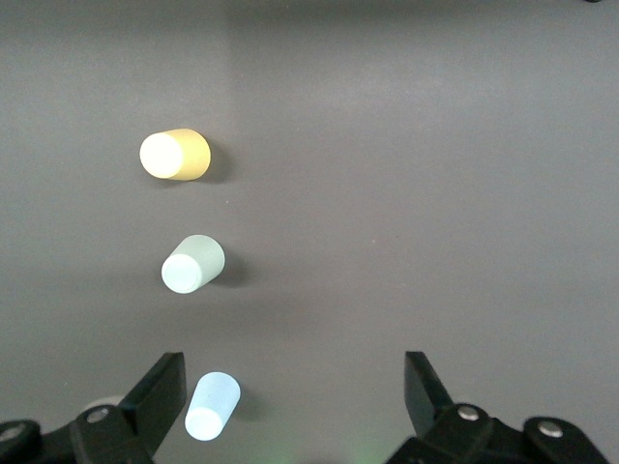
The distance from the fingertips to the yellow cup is 38.4 centimetres.
